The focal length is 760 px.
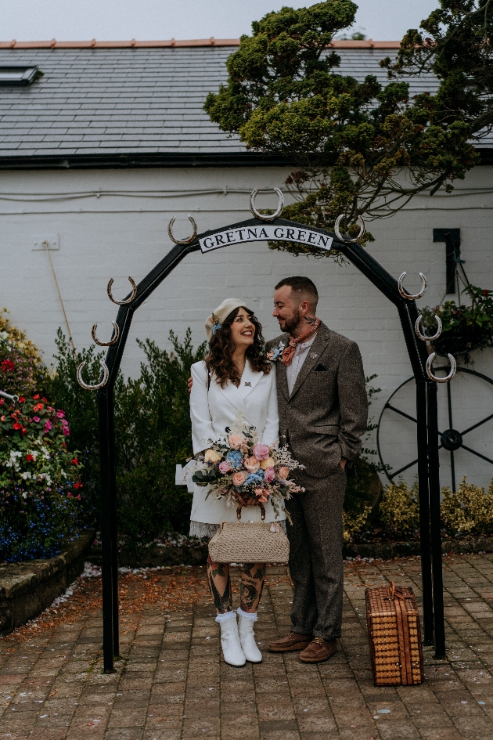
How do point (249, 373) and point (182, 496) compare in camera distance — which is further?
point (182, 496)

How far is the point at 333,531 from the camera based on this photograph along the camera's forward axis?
406 centimetres

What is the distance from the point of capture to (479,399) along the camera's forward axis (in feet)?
22.6

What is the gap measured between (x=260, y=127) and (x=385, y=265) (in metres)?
2.14

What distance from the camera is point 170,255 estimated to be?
13.4 ft

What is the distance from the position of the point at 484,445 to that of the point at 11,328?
437 centimetres

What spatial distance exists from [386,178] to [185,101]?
3.07m

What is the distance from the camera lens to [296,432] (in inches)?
161

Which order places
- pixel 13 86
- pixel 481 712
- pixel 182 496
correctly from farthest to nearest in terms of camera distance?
pixel 13 86 > pixel 182 496 > pixel 481 712

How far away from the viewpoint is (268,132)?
516 cm

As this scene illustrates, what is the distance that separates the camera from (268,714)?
351cm

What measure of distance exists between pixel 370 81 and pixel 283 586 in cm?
368

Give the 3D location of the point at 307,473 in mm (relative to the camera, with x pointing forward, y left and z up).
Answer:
(4059, -325, -553)

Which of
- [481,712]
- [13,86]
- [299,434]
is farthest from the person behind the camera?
[13,86]

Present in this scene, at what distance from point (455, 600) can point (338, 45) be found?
261 inches

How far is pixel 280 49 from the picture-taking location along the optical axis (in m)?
5.17

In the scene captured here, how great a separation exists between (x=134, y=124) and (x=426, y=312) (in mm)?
3251

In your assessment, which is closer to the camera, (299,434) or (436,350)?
(299,434)

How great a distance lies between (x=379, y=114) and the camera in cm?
541

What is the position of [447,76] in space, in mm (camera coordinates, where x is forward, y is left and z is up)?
(5516, -1460, 2135)

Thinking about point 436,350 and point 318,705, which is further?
point 436,350

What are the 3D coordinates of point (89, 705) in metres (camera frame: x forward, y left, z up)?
(3.65, 0.75, -1.61)

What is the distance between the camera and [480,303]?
6.59 m
